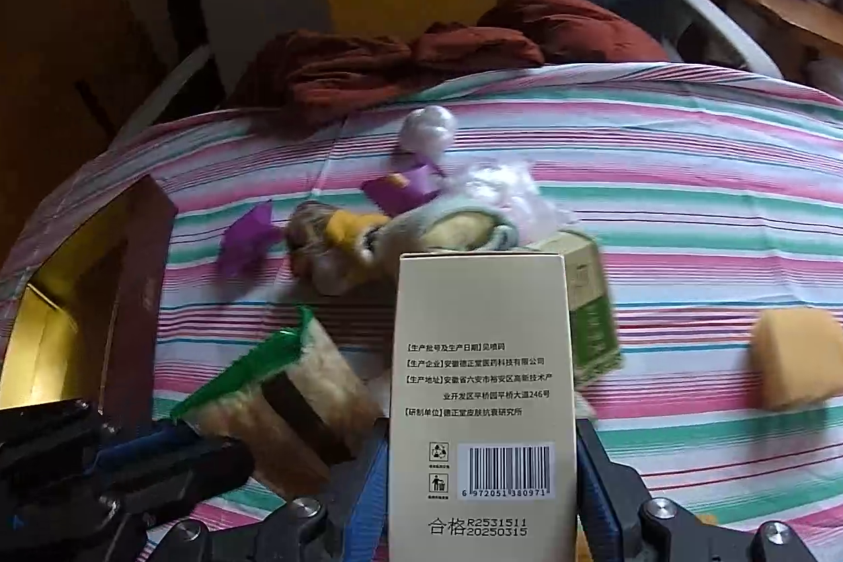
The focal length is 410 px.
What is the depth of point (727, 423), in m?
0.197
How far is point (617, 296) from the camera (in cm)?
24.4
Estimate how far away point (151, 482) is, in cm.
8.2
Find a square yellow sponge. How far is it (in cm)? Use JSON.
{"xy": [800, 359], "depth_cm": 17.4}
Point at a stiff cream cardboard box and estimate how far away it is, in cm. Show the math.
Location: (481, 420)
Endpoints: (389, 419), (574, 420)
Size in the image = sqrt((574 - 389)^2 + (420 - 419)^2) = 185 px
True size: about 4.9 cm
Distance = focal length * true size / size in the image = 410 * 4.9 / 185 = 10.9 cm
